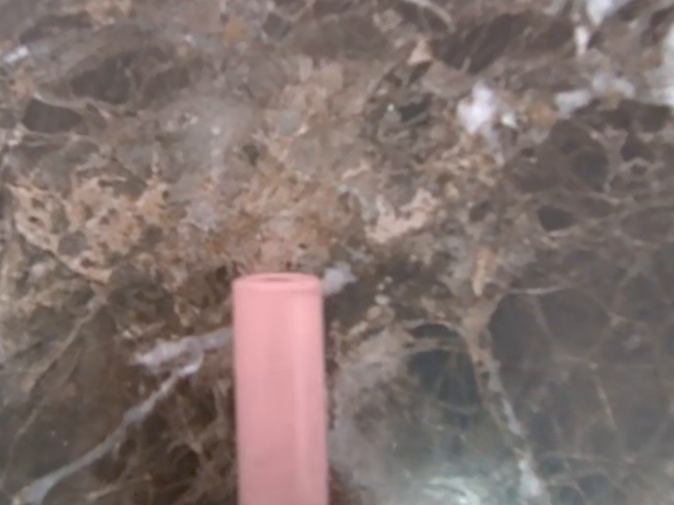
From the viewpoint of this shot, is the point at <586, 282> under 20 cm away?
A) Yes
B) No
A
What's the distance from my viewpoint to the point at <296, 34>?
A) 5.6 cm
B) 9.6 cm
B
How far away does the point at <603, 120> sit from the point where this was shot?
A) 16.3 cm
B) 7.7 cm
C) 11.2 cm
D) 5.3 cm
C
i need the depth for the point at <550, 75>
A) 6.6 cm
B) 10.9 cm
B
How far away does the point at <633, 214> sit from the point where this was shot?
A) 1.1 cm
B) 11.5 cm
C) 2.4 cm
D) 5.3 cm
B
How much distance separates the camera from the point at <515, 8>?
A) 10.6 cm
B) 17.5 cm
A
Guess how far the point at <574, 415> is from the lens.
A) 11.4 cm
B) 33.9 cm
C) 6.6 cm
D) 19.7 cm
A
